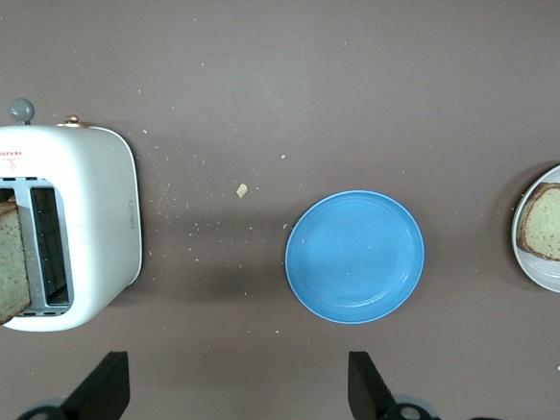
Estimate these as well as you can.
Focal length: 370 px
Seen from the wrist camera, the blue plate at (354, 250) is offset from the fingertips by 0.144m to the right.
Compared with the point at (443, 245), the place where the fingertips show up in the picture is lower.
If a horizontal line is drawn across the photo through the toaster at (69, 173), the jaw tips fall below it.
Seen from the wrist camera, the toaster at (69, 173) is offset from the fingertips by 0.186m to the left.
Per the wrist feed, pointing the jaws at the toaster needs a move up.
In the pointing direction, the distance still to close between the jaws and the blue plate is 0.383m.
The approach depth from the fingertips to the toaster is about 0.218m.
